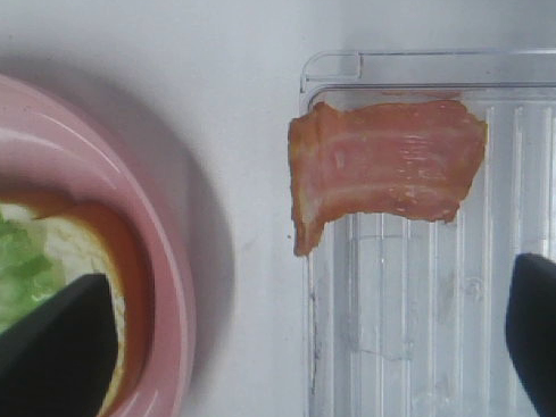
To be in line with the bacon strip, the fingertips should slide 0.042 m to the right.
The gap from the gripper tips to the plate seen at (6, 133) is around 0.195 m.
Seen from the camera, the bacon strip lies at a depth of 0.234 m.
